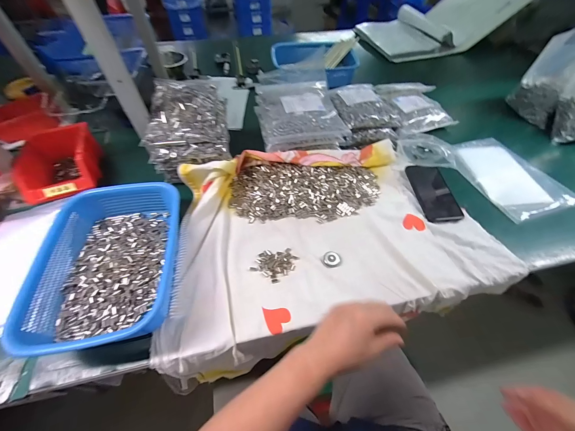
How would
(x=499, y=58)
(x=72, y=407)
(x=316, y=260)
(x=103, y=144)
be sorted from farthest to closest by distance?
(x=499, y=58)
(x=72, y=407)
(x=103, y=144)
(x=316, y=260)

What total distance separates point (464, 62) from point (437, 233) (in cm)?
100.8

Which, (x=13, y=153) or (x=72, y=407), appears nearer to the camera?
(x=13, y=153)

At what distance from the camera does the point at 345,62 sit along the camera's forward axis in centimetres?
91.4

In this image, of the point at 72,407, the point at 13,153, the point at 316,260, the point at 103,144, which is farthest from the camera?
the point at 72,407

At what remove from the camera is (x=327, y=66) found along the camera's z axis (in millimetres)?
891

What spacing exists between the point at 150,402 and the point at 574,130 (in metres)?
1.71

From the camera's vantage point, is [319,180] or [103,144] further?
[103,144]

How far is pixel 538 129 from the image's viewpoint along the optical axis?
747mm

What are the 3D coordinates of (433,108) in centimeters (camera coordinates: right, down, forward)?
(42.5, -31.3, 72.9)

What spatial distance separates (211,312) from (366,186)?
42.7 cm

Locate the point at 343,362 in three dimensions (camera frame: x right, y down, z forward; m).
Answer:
(0.065, 0.173, 0.294)

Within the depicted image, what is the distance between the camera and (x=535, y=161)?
77.8 centimetres

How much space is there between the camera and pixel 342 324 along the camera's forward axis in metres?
0.31

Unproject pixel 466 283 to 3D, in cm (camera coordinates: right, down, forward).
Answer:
(32.5, 12.3, 45.3)

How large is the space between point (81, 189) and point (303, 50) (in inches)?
30.68

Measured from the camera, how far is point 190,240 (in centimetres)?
46.9

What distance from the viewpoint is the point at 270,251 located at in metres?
0.49

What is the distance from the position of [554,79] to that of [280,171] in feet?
2.71

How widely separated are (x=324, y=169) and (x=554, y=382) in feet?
5.09

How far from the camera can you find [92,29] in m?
0.39

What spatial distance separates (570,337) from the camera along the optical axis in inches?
44.39

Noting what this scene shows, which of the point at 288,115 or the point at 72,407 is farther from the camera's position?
the point at 72,407
